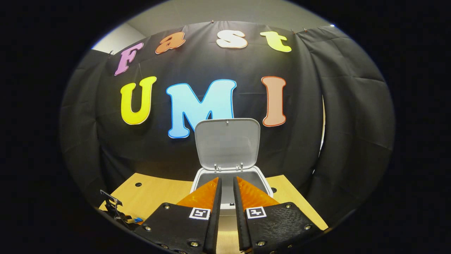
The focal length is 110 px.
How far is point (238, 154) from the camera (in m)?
0.34
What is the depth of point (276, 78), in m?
0.50
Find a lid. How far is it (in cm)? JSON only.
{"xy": [227, 137], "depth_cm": 32.1}
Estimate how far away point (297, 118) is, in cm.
56.2
